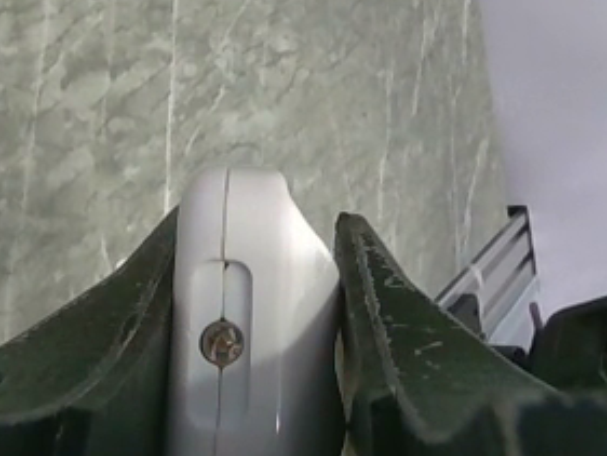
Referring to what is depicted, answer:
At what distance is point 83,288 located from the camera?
0.331m

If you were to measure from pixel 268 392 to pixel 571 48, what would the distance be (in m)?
0.730

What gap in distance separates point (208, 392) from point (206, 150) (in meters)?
0.303

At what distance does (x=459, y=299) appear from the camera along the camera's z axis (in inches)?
26.71

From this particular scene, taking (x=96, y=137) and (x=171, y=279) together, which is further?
(x=96, y=137)

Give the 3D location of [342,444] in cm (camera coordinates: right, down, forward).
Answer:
(0.5, 2.6, 10.8)

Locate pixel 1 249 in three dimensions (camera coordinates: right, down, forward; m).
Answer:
(-0.105, 0.007, 0.297)

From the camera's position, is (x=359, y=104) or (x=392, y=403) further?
(x=359, y=104)

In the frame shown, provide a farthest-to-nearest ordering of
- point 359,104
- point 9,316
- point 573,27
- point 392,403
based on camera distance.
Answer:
point 573,27
point 359,104
point 9,316
point 392,403

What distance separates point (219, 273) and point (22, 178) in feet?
0.728

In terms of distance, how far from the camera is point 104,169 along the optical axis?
0.341m

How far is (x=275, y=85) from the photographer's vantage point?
45.2 centimetres

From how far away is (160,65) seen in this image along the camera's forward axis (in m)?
0.370

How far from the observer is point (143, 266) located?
0.372 feet

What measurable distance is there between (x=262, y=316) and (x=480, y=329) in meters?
0.605

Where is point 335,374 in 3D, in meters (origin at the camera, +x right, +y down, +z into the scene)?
(0.004, 0.018, 0.109)

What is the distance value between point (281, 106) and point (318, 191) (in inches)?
2.33

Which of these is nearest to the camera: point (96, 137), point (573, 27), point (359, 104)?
point (96, 137)

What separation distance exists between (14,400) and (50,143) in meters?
0.260

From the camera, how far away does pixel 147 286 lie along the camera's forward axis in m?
0.107

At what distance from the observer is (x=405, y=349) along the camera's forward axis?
3.50 inches

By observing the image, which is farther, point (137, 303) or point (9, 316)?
point (9, 316)

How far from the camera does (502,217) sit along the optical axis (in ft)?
2.588
